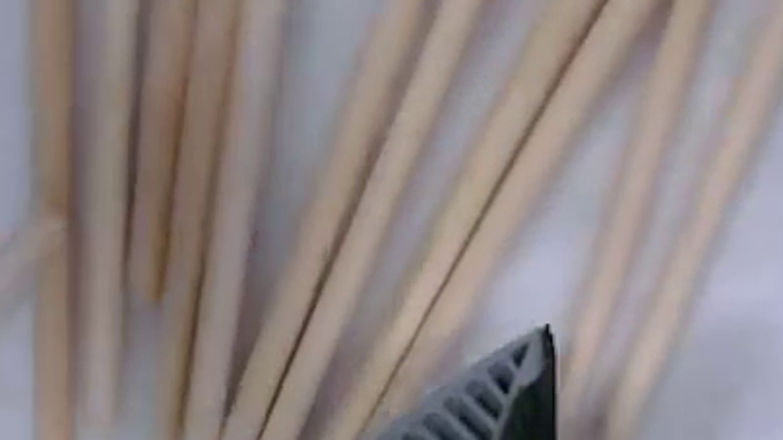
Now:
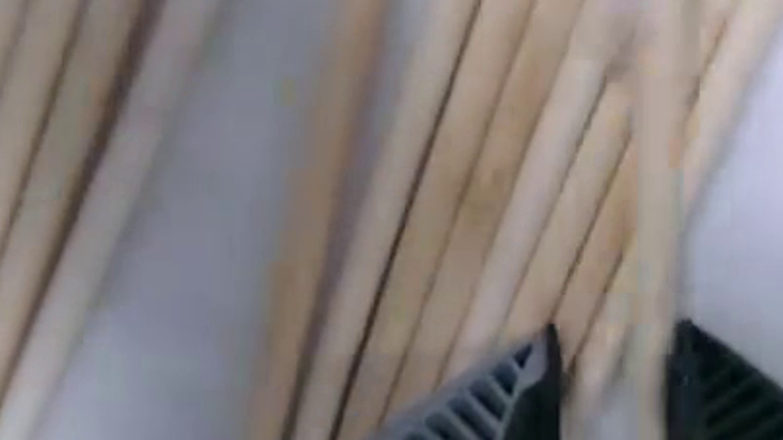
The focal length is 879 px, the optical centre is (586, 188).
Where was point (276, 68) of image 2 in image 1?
out of view
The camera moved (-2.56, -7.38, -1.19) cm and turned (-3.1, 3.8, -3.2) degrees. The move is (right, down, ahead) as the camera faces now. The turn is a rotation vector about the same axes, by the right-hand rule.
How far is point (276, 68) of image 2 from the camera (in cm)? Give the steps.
In image 1: out of view, so can't triangulate
Depth by eye ≈ 14.2 cm
